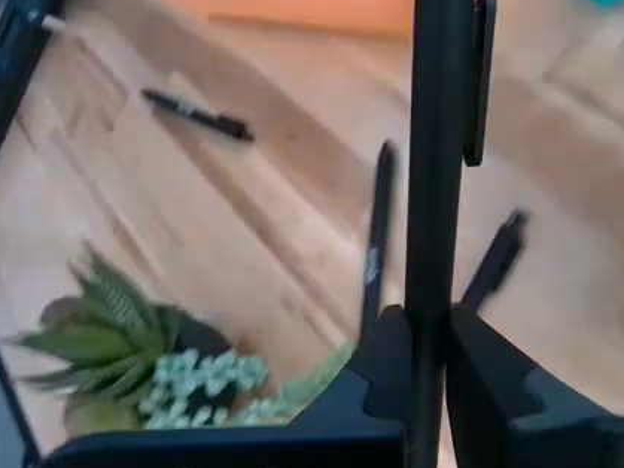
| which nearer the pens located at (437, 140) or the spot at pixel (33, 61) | the pens located at (437, 140) |
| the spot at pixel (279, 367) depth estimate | 31.3 centimetres |
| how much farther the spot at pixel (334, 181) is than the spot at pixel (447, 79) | 21.9 centimetres |
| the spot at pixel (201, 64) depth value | 39.2 centimetres |
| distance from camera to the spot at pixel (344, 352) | 28.0 centimetres |
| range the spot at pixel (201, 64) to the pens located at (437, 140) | 34.4 centimetres |
